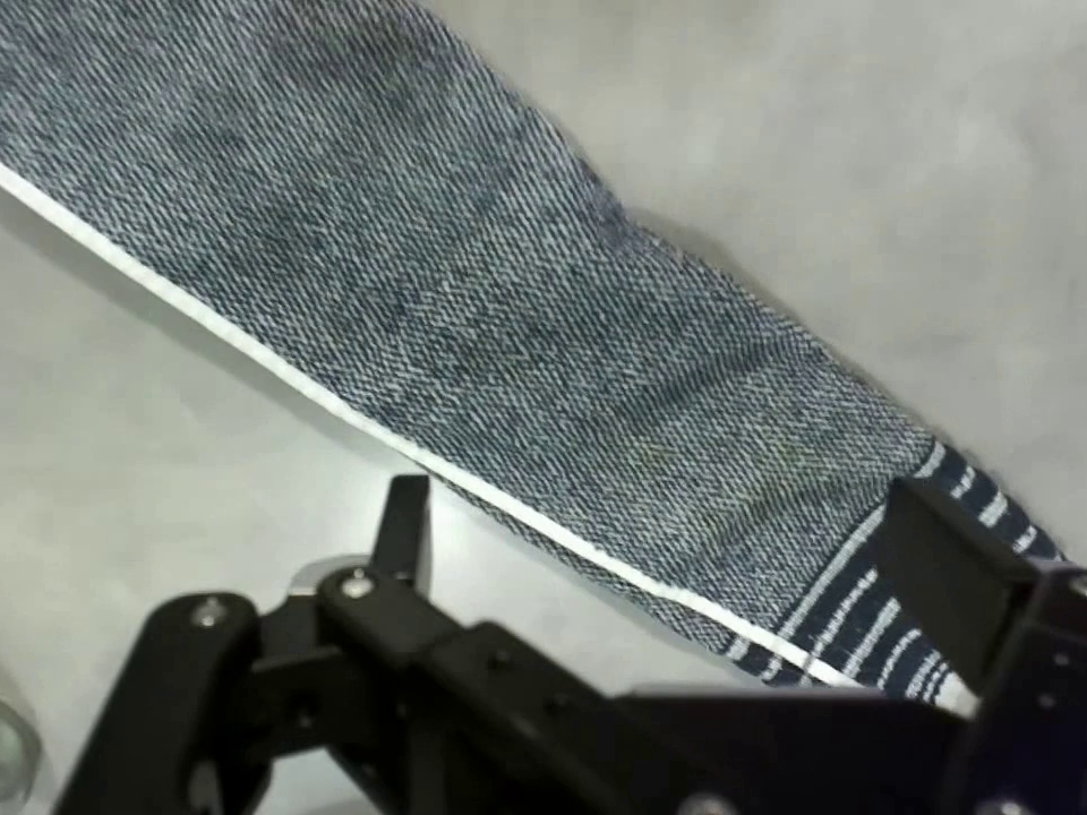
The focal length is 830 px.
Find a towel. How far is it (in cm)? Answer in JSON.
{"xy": [282, 148], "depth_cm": 33.3}
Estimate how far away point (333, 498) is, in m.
0.383
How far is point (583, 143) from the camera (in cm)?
35.0
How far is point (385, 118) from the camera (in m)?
0.334
